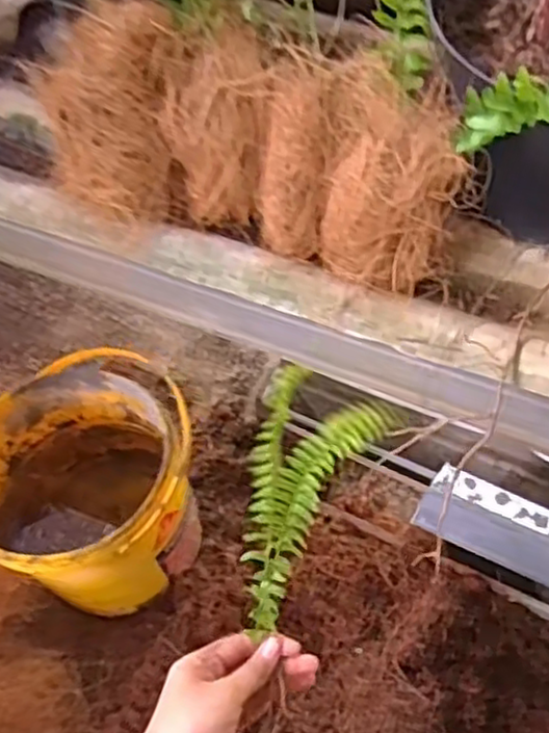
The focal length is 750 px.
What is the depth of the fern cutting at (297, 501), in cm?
55.7
